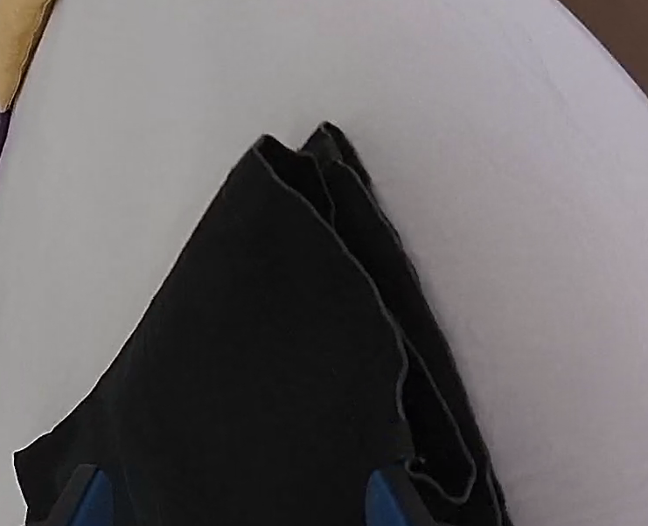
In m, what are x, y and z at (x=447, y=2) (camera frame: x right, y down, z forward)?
(0.051, -0.101, 0.187)

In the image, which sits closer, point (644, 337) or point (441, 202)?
point (644, 337)

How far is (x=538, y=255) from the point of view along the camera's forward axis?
0.151 meters

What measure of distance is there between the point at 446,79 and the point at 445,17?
0.027m

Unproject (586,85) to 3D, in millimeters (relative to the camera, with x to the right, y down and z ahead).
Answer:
(82, -56, 145)

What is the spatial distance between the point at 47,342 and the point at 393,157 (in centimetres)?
47.9

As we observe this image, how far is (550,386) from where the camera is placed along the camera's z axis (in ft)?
0.459

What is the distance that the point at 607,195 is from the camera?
0.138m

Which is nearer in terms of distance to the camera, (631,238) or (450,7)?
(631,238)

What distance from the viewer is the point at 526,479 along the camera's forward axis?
13.7 cm

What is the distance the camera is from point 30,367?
0.577 meters

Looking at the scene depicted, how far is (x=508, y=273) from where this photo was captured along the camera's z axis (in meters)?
0.157

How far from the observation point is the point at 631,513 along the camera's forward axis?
0.371 ft

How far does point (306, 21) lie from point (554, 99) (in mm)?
141

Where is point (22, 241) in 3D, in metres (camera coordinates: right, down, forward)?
(-0.440, -0.041, 0.701)

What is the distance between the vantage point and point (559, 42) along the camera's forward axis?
15.2 centimetres

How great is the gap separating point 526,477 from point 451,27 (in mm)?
155

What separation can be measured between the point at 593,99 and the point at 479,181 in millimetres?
47

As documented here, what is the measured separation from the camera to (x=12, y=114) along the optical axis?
1071 millimetres

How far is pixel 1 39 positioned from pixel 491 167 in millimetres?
1164
